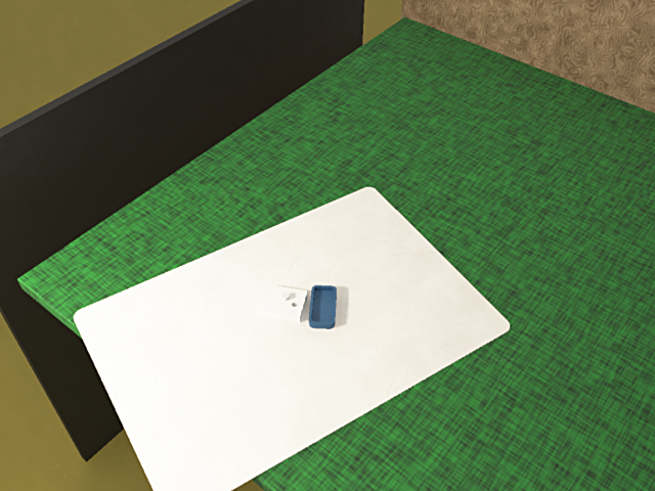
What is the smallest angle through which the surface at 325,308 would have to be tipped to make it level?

about 0 degrees

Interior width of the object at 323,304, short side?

about 3.2 cm

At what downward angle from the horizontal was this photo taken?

about 47 degrees

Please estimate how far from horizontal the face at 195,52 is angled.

about 90 degrees

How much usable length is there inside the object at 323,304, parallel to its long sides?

about 6.8 cm

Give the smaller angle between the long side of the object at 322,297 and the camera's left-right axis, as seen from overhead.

about 87 degrees

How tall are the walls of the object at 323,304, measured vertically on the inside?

about 0.8 cm

